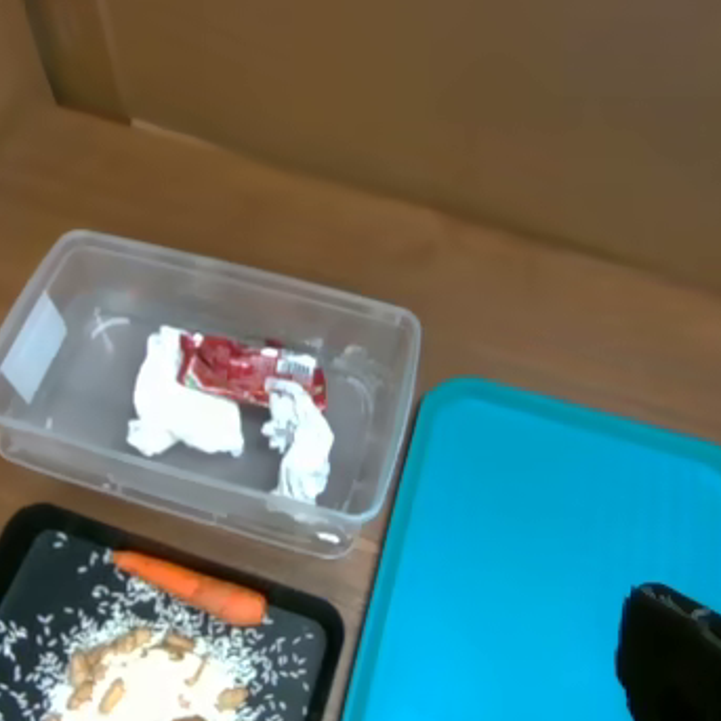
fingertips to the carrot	0.44 meters
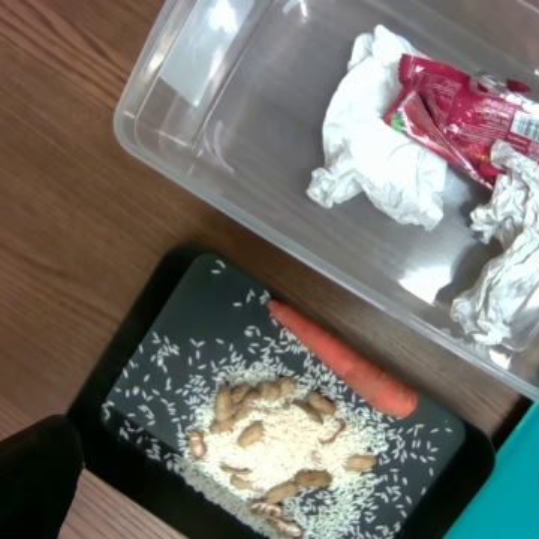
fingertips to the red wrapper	0.27 meters
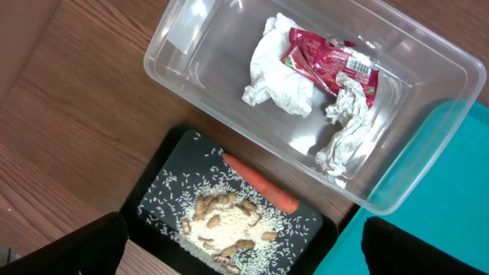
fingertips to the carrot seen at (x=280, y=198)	0.26 meters
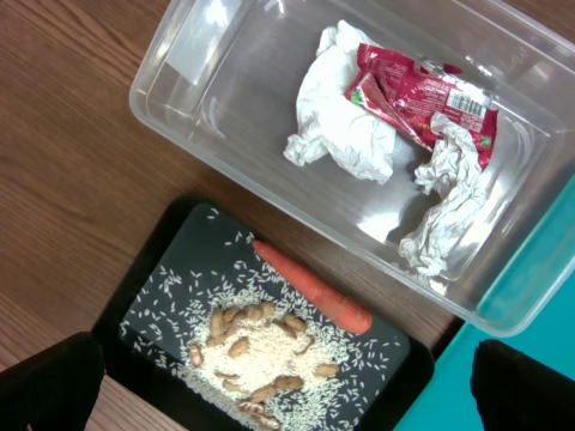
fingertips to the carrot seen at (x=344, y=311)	0.26 meters
